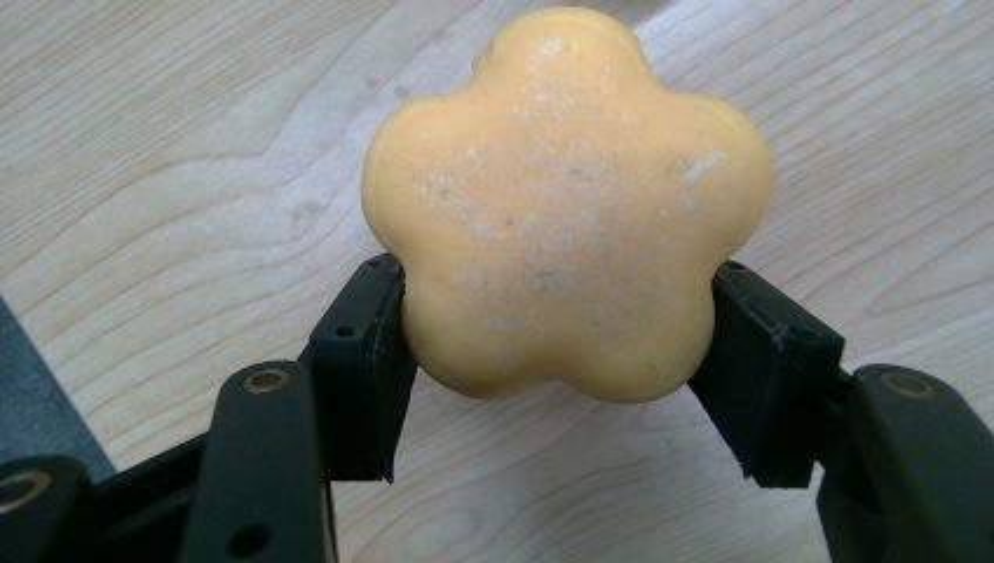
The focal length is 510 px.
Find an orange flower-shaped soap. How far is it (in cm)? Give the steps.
Location: (568, 181)
Edge pixels: (478, 394), (627, 32)
Size in the image = sqrt((627 - 478)^2 + (394 - 32)^2) = 391 px
Real size: about 5.7 cm
Depth = focal length * real size / size in the image = 510 * 5.7 / 391 = 7.4 cm
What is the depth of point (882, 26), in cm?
12.2
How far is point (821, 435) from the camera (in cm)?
7.2
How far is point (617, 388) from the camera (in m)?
0.079
